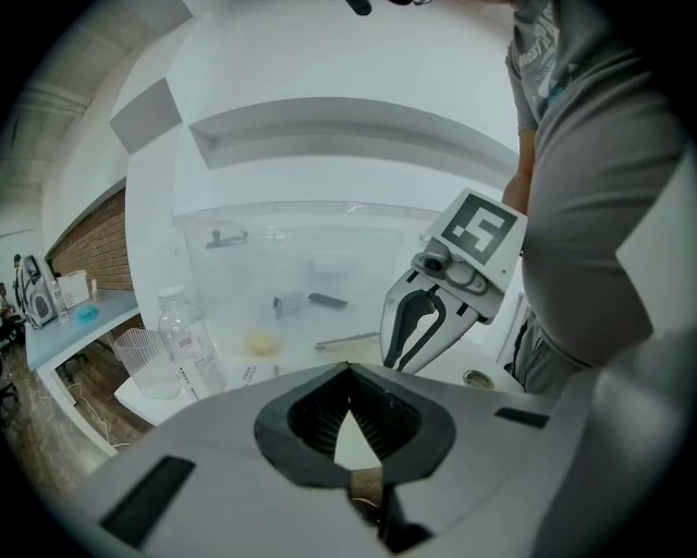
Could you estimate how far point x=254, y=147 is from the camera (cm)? 52.2 cm
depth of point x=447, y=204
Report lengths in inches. 25.7 in
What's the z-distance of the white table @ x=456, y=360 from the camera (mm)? 311 mm
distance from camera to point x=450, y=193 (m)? 0.640 m
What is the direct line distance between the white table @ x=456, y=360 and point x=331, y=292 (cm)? 38.2 cm
